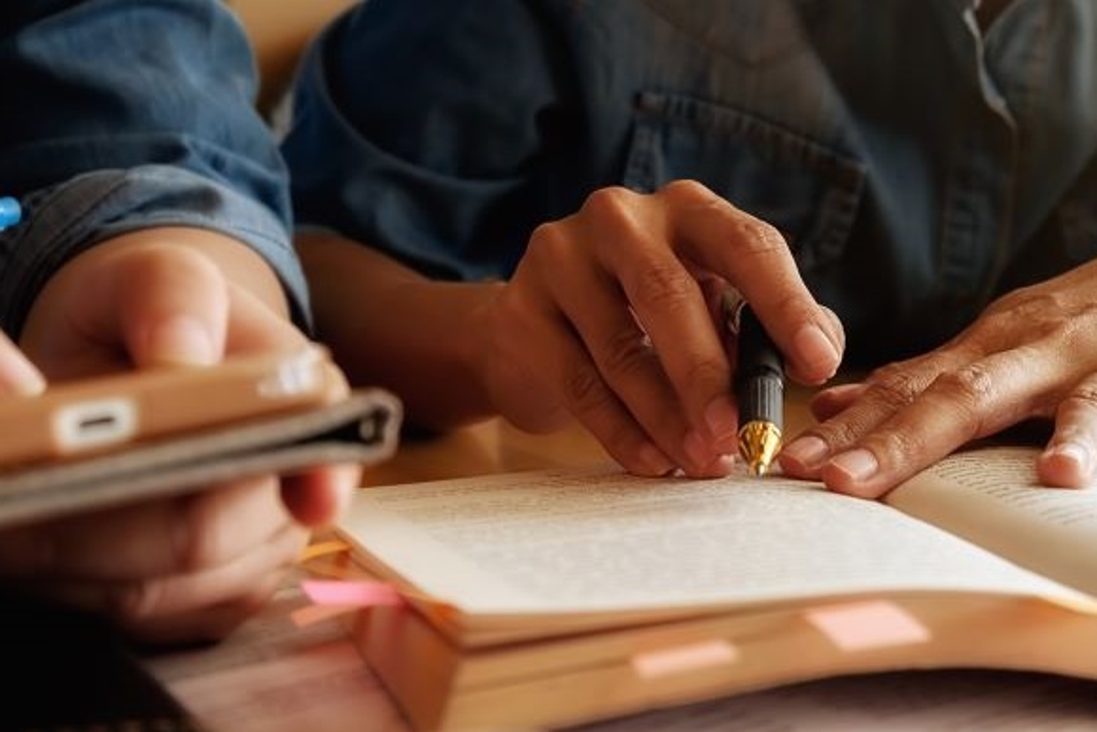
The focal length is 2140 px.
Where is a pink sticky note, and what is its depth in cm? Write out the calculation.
Location: (869, 625)
Opposite edges: (808, 619), (931, 634)
Apparent size = √((931 − 808)² + (634 − 619)²) = 124 px
True size ≈ 3.1 cm
Depth = focal length × true size / apparent size = 2140 × 3.1 / 124 = 53.5 cm
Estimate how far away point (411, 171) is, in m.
0.98
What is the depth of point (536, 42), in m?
0.99
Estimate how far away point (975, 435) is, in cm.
72.3
